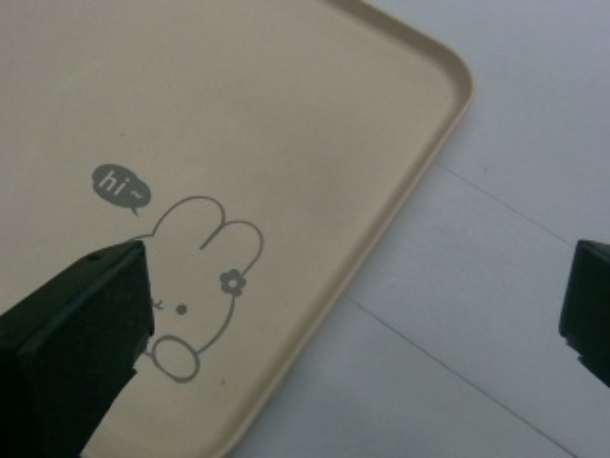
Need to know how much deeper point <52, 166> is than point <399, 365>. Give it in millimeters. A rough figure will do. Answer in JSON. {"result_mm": 30}
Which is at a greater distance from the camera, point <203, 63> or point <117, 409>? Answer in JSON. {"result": "point <203, 63>"}
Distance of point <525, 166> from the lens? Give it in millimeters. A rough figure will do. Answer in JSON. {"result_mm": 219}
